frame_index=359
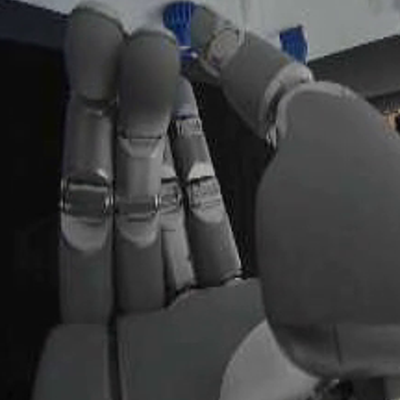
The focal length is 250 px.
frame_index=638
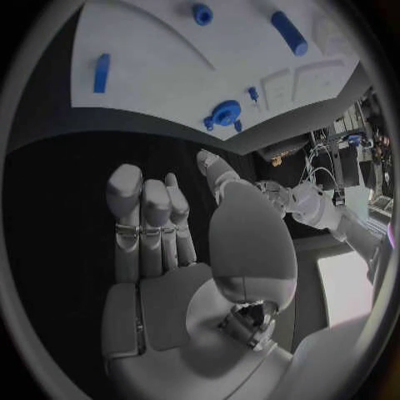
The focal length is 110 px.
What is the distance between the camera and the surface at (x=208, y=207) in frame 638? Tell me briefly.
About 100.9 centimetres.
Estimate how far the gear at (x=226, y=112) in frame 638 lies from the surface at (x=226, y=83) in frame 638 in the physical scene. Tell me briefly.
Best guess: 5.5 centimetres.
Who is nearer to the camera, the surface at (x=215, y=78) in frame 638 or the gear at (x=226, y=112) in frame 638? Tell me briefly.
Looks like the surface at (x=215, y=78) in frame 638.
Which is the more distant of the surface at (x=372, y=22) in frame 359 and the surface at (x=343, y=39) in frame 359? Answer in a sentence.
The surface at (x=343, y=39) in frame 359 lies farther out.
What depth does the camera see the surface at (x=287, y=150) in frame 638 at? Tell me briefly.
105.4 centimetres from the camera.
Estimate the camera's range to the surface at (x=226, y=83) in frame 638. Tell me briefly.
Maybe 13.0 centimetres.
